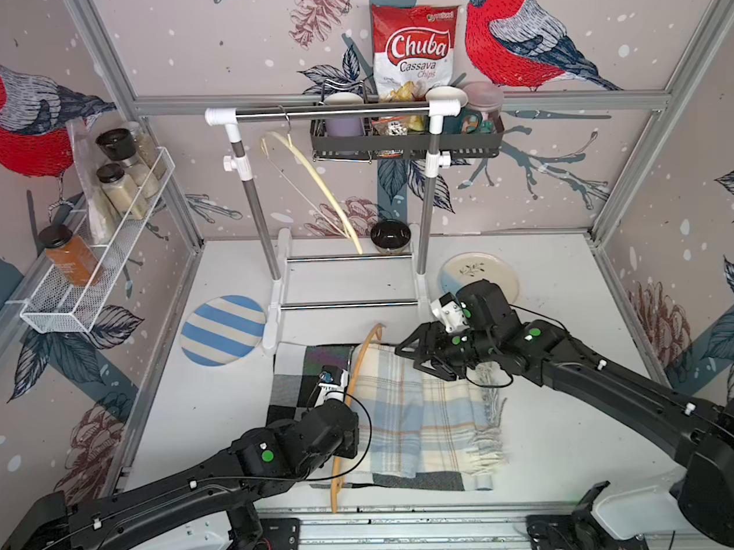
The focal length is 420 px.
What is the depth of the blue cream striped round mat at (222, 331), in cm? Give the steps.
Actual size ≈ 21.4 cm
Opposite edges: (178, 331), (266, 331)
Size in the image = 266 − 178 = 88 px
Distance from the camera = focal length × actual size / size in the image = 420 × 21.4 / 88 = 102.1 cm
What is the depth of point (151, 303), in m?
1.15
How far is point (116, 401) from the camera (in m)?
0.91
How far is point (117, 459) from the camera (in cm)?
89.3
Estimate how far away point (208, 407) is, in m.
0.91
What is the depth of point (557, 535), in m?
0.75
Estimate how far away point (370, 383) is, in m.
0.88
